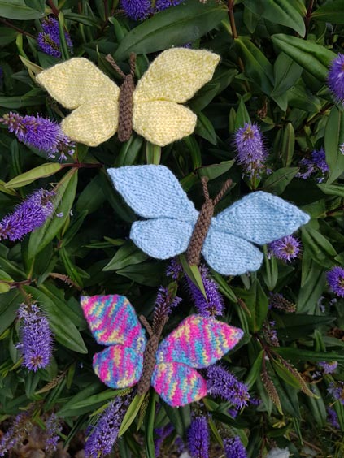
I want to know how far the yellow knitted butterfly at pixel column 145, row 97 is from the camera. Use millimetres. 555
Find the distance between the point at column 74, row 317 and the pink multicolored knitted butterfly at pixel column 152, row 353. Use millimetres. 81
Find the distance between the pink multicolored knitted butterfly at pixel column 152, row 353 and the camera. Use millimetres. 572
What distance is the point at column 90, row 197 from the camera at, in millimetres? 610
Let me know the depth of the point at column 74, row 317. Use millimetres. 604
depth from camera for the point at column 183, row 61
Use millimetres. 549
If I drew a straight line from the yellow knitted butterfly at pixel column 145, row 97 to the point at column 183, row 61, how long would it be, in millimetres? 41
